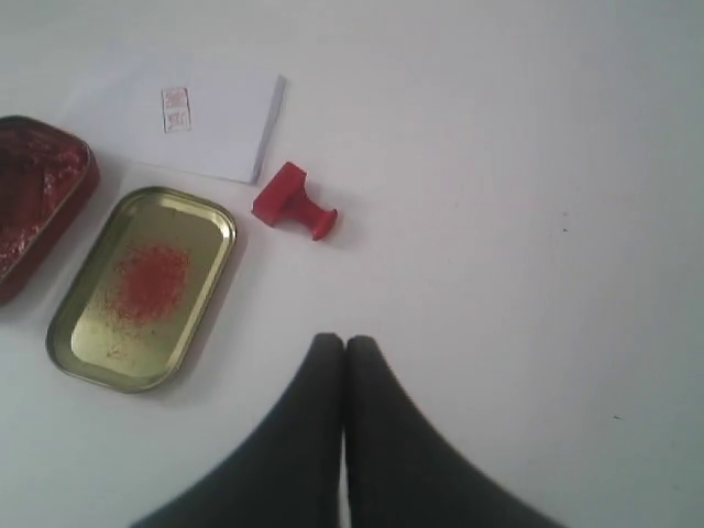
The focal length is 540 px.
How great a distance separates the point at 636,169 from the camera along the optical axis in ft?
1.412

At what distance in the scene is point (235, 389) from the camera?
1.100 ft

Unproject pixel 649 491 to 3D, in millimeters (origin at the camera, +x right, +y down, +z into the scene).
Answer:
(180, 150, 328)

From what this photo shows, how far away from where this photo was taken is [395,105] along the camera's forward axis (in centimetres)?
44.0

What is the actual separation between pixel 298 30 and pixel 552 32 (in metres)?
0.225

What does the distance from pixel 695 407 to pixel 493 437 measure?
0.137 meters

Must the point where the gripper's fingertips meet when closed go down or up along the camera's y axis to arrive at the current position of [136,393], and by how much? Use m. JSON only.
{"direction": "down", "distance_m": 0.058}

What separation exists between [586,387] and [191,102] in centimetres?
34.9

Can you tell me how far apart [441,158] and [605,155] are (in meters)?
0.133

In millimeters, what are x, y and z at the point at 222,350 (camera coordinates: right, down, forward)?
(-81, 69, 345)

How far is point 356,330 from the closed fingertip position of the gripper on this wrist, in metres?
0.239

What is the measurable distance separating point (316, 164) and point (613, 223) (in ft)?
0.743

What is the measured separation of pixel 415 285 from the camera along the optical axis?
0.374m

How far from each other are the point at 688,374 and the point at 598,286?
7.7cm

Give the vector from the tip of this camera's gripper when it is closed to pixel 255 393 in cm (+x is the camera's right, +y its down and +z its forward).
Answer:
(-5.8, 6.2, 21.5)

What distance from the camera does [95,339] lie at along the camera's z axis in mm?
340

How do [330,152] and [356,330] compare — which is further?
[330,152]

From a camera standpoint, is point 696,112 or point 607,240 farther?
point 696,112

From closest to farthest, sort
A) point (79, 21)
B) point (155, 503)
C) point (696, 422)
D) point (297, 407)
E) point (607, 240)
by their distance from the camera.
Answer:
point (297, 407), point (155, 503), point (696, 422), point (607, 240), point (79, 21)

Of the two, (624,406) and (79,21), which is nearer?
(624,406)

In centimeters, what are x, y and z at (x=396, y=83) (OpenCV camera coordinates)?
(3.8, -13.1, 44.9)

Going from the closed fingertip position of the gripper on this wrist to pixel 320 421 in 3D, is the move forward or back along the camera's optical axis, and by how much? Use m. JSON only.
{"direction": "back", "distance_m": 0.036}

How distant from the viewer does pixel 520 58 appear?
471mm

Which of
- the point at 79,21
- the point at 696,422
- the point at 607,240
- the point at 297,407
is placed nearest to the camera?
the point at 297,407

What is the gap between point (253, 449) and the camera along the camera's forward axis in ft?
0.255

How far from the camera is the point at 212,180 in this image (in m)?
0.397

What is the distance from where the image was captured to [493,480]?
324 millimetres
